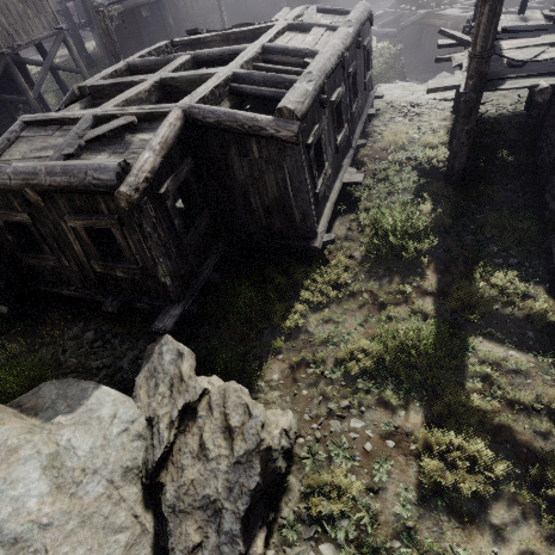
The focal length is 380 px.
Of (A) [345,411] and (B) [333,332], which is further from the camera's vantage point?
(B) [333,332]

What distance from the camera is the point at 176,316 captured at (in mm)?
7685

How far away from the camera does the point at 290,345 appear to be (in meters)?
7.47

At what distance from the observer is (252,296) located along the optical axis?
8543 mm

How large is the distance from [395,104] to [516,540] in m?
14.4

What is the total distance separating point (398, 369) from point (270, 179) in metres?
4.47

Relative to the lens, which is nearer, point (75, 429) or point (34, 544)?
point (34, 544)

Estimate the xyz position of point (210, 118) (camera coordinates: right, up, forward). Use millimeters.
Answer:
(-1344, 3175, 7537)

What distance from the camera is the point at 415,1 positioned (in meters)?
31.4

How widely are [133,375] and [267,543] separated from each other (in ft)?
13.0

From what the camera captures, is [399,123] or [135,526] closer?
[135,526]

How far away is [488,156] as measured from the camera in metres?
11.1

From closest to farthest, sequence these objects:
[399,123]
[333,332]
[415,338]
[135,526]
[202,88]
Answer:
[135,526] → [415,338] → [333,332] → [202,88] → [399,123]

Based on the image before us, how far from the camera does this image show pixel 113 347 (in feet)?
26.6

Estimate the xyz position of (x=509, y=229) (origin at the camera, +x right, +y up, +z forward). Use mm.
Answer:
(4937, 1030, 8384)

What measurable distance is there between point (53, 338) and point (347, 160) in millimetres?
9122

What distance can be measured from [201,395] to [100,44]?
4304cm

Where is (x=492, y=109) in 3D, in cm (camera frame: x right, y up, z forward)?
(739, 582, 1345)

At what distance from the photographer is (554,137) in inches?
383

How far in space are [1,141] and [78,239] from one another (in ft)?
11.0

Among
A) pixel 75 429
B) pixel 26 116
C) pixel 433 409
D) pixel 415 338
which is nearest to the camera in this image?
pixel 75 429

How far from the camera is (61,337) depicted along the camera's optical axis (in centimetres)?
860

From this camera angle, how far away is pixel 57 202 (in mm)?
7153
